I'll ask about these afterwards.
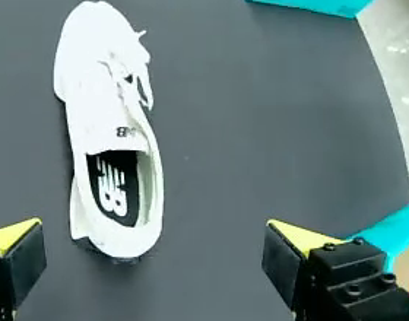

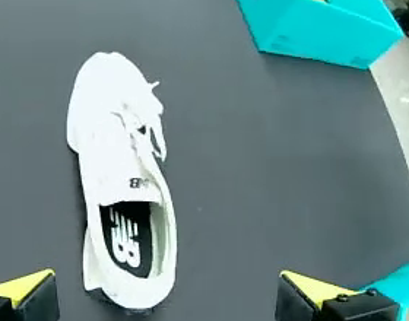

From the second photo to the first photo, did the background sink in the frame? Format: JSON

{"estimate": "no"}

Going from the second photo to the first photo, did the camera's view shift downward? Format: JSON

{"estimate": "yes"}

